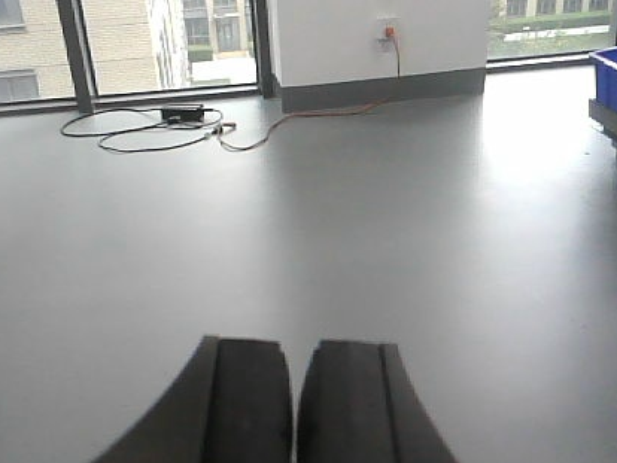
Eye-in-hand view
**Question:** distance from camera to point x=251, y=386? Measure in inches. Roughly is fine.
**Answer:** 4 in

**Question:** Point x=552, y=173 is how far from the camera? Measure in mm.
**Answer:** 2375 mm

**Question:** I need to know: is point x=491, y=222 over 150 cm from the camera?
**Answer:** yes

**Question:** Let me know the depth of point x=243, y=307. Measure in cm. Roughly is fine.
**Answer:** 178 cm

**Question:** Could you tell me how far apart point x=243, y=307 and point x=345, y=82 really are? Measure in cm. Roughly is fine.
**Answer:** 155 cm

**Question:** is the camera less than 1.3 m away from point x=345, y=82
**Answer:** no

